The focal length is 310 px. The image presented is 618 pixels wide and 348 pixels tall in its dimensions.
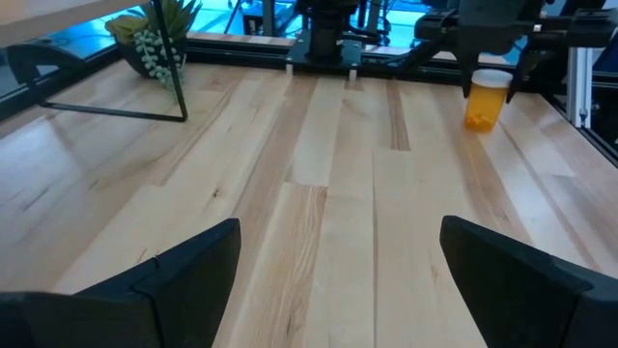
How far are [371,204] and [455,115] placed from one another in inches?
9.17

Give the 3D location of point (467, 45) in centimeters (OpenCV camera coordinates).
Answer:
(15.1, -12.7, 30.1)

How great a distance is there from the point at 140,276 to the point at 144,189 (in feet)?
0.845

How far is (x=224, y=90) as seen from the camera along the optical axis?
0.470 m

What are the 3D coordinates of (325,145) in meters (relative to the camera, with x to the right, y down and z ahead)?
(0.016, -0.036, 0.363)

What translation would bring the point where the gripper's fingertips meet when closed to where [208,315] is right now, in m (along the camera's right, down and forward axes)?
(-0.037, 0.017, -0.028)

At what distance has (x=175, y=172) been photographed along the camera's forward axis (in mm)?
314

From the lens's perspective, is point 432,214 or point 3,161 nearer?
point 432,214

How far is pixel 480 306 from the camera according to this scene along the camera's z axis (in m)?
0.086

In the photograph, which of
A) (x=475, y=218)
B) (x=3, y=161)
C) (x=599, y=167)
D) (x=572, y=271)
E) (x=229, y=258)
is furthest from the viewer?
(x=599, y=167)

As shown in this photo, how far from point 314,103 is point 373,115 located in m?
0.085

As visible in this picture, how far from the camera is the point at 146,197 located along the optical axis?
284 millimetres

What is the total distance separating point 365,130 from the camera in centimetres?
39.2

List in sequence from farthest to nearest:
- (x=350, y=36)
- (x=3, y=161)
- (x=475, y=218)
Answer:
(x=350, y=36) > (x=3, y=161) > (x=475, y=218)

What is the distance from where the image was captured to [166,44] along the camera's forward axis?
13.30 inches

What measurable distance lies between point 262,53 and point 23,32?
38.7cm

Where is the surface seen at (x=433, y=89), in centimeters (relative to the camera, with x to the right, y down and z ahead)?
(19.6, -14.1, 50.4)

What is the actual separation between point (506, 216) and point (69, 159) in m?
0.438

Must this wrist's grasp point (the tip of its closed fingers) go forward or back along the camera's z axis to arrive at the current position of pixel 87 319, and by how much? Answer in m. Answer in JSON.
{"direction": "back", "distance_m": 0.065}

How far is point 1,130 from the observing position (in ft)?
1.185

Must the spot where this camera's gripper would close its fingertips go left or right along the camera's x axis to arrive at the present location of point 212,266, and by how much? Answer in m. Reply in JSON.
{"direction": "left", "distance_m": 0.037}

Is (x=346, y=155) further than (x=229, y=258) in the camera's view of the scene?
Yes

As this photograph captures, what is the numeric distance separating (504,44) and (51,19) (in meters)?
0.365

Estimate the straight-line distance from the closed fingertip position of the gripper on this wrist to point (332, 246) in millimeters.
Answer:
145

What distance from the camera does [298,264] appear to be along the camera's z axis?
0.236 meters

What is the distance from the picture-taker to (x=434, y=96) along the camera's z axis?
48.4cm
